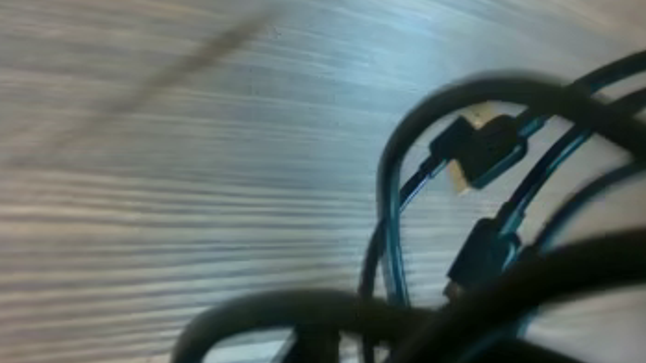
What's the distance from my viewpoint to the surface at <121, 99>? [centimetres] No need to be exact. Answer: 25
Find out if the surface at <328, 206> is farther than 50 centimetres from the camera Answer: No.
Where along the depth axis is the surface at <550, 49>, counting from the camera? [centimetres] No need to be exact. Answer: 37
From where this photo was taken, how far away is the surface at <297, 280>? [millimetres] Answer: 342
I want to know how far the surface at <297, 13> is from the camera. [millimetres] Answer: 269
